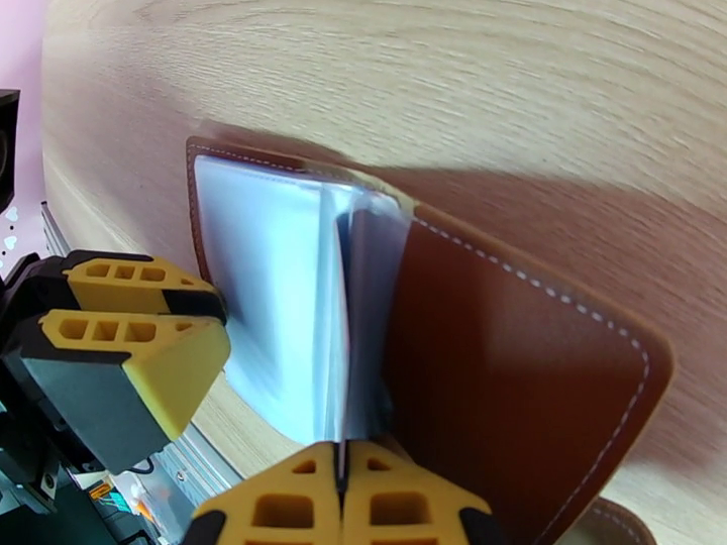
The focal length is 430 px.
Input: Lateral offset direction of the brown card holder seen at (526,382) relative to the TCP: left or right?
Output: My answer: right.
